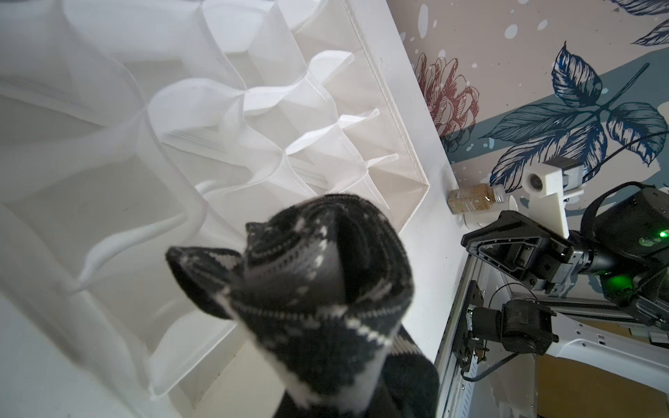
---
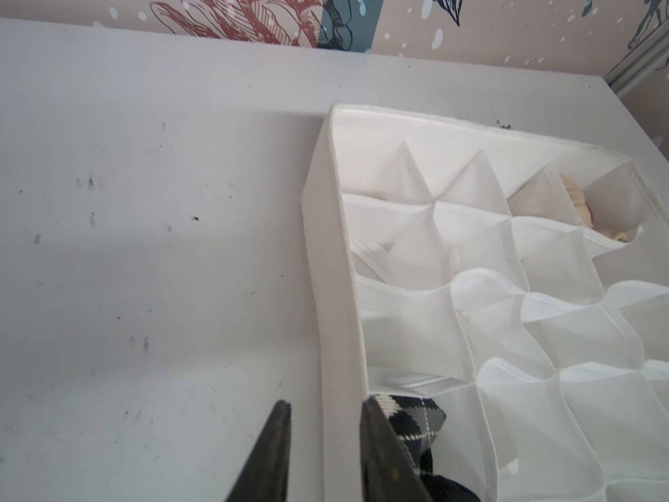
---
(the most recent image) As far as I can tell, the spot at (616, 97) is 609 mm from the camera.
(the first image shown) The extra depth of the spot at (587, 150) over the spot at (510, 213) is 188 mm.
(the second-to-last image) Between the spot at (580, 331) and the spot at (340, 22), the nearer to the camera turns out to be the spot at (340, 22).
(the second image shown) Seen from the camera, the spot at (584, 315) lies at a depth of 277 mm.
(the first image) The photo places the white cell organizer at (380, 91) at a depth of 290 mm.
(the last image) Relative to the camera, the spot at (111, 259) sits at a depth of 251 mm.
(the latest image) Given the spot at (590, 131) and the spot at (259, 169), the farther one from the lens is the spot at (590, 131).
